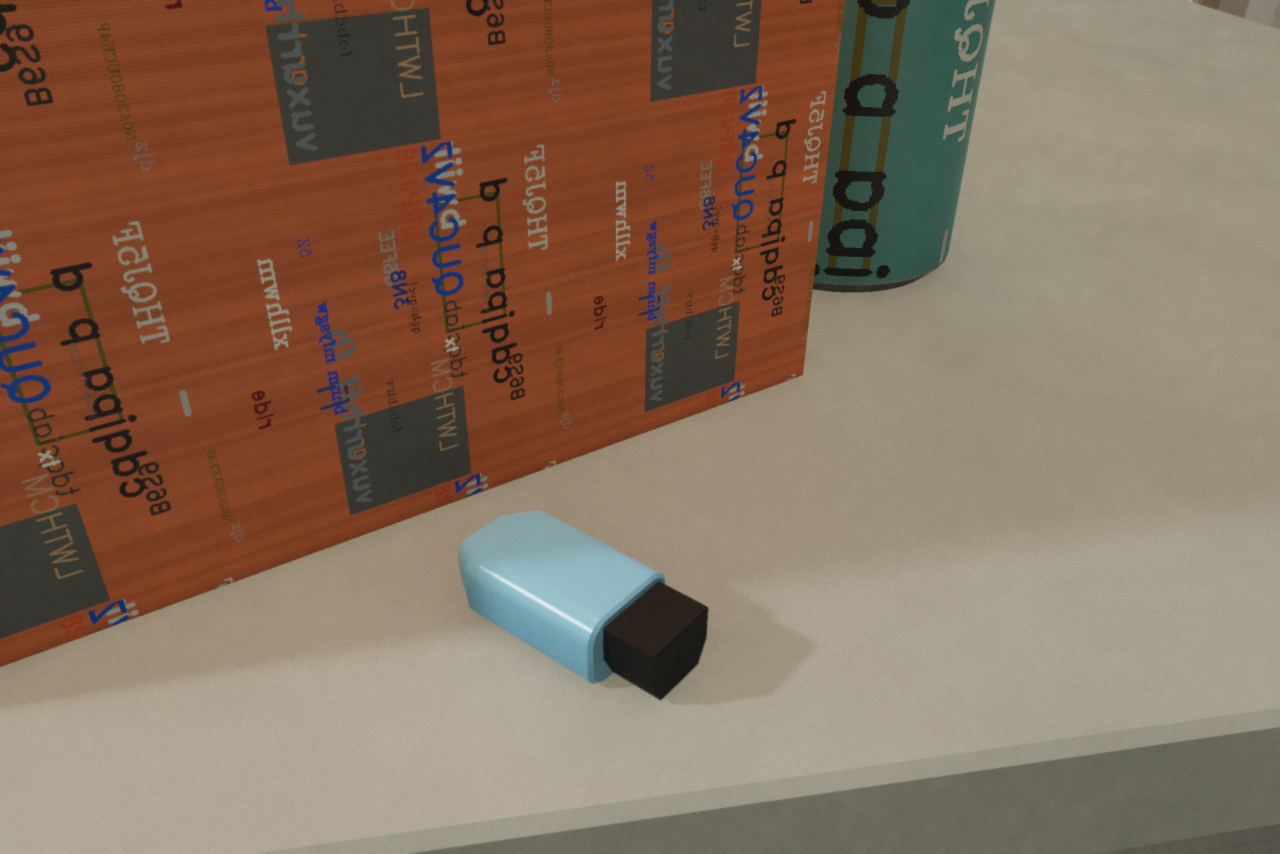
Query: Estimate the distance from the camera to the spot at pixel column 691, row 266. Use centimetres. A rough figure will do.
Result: 21
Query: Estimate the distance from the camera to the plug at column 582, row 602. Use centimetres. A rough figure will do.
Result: 16
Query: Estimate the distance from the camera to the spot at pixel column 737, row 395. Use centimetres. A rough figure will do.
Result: 24
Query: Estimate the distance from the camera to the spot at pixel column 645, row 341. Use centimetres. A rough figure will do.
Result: 21
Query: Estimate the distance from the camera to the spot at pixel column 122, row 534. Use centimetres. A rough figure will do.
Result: 17
